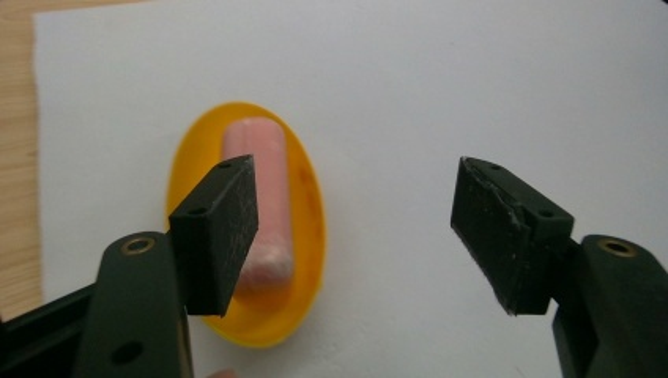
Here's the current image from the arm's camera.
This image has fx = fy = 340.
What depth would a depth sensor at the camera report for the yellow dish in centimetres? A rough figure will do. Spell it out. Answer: eighteen centimetres
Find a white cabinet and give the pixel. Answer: not in frame
